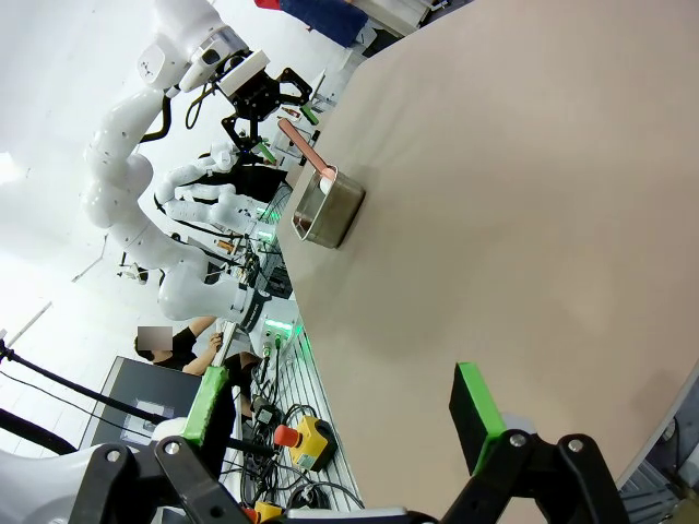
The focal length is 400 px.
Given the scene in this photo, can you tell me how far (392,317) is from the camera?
393mm

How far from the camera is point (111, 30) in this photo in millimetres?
3914

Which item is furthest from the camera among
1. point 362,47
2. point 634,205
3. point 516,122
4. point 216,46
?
point 362,47

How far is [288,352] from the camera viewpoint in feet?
3.61

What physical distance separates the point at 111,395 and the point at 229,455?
1.497 ft

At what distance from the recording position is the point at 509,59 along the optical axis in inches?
14.52

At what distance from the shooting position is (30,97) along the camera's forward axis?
3.64m

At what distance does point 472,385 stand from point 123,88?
5.62 meters

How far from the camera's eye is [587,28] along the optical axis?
0.865ft

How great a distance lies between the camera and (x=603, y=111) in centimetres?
23.0

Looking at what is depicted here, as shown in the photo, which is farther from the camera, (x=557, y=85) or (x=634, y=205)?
(x=557, y=85)

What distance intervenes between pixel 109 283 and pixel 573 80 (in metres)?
5.53

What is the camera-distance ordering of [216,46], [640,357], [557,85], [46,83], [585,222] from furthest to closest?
[46,83] → [216,46] → [557,85] → [585,222] → [640,357]

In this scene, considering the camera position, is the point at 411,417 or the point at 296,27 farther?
the point at 296,27

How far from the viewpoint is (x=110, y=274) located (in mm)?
4651

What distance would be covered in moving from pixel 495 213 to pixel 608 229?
11.6 centimetres

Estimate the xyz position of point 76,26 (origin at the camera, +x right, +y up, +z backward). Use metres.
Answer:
(-3.704, 3.295, -3.682)

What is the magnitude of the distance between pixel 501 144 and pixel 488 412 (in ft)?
0.96

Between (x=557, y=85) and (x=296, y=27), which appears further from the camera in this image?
(x=296, y=27)

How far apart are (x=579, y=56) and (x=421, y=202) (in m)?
0.23

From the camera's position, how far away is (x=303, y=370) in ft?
3.16

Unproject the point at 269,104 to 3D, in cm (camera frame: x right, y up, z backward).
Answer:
(-12.7, 26.0, -57.6)

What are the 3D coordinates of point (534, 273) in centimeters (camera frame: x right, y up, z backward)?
(12.5, -0.2, -24.9)
